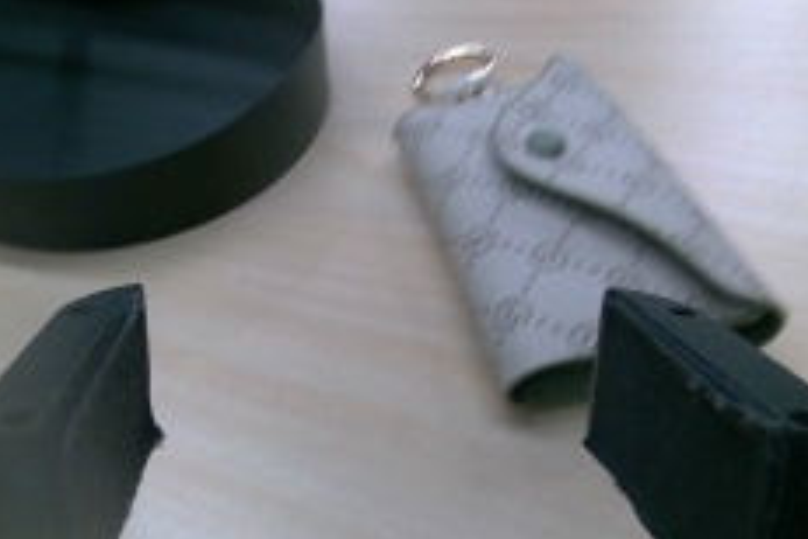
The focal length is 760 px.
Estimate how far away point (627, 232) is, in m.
0.184
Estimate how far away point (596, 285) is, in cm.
17.8
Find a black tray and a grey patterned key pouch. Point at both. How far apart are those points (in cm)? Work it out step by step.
Black tray: pixel (29, 78), depth ≈ 30.4 cm
Grey patterned key pouch: pixel (568, 218), depth ≈ 18.9 cm
Gap across the image ≈ 18.8 cm
Depth gap = 30.4 - 18.9 = 11.5 cm
Total distance = √(gap across the image² + depth gap²) = √(18.8² + 11.5²) = 22.0 cm
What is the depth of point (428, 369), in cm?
19.2
